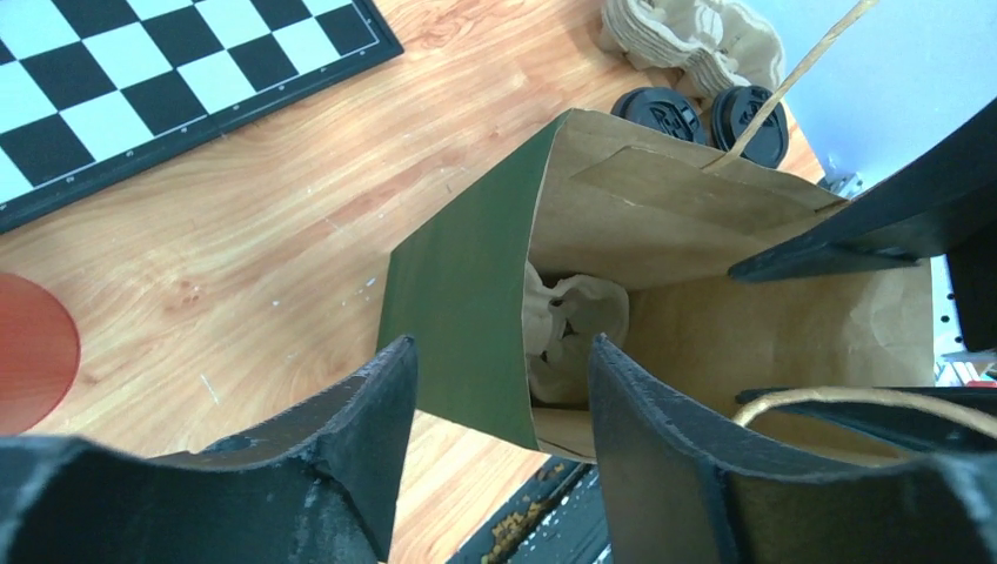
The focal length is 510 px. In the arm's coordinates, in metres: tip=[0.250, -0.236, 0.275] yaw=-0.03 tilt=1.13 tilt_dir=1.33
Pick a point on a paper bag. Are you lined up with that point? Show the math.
Paper bag: at (600, 205)
Spot straight below the gripper: (363, 371)
Gap right in the image ≈ 0.078 m
Gap up in the image ≈ 0.077 m
Image right, in the arm's axes = (cos(yaw), sin(yaw)) = (cos(-0.03), sin(-0.03)) = (1.000, -0.030)
Image up, in the arm's axes = (-sin(yaw), cos(yaw)) = (0.030, 1.000)
Move = gap right * image right + gap up * image up = 0.078 * (1.000, -0.030) + 0.077 * (0.030, 1.000) = (0.080, 0.075) m
Target = tip + move = (0.250, -0.236) + (0.080, 0.075) = (0.330, -0.161) m
Length of the move = sqrt(0.080^2 + 0.075^2) = 0.110 m
Lined up (within 0.02 m)? 0.110 >= 0.02, so no
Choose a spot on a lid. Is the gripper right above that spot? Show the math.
Lid: at (655, 108)
Spot straight below the gripper: (363, 371)
Gap right in the image ≈ 0.204 m
Gap up in the image ≈ 0.214 m
Image right, in the arm's axes = (cos(yaw), sin(yaw)) = (cos(-0.03), sin(-0.03)) = (1.000, -0.030)
Image up, in the arm's axes = (-sin(yaw), cos(yaw)) = (0.030, 1.000)
Move = gap right * image right + gap up * image up = 0.204 * (1.000, -0.030) + 0.214 * (0.030, 1.000) = (0.210, 0.208) m
Target = tip + move = (0.250, -0.236) + (0.210, 0.208) = (0.460, -0.028) m
Length of the move = sqrt(0.210^2 + 0.208^2) = 0.296 m
Lined up (within 0.02 m)? 0.296 >= 0.02, so no
